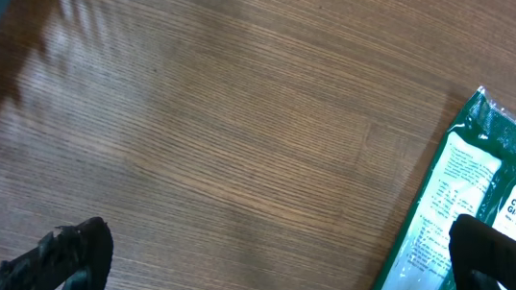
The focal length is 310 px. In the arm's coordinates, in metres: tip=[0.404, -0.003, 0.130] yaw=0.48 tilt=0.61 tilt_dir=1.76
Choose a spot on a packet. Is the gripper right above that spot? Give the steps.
Packet: at (502, 178)
Spot straight below the gripper: (248, 192)
Offset right in the picture ~ 0.217 m
Offset up in the picture ~ 0.011 m
Picture right, in the arm's axes = (cos(yaw), sin(yaw)) = (cos(0.48), sin(0.48)) = (0.887, 0.462)
Picture up, in the arm's axes = (-sin(yaw), cos(yaw)) = (-0.462, 0.887)
Move = offset right * picture right + offset up * picture up = 0.217 * (0.887, 0.462) + 0.011 * (-0.462, 0.887) = (0.187, 0.110) m
Target = tip + move = (0.404, -0.003) + (0.187, 0.110) = (0.591, 0.107) m
Distance to move = sqrt(0.187**2 + 0.110**2) = 0.217 m
Lined up (within 0.02 m)? 0.217 >= 0.02, so no
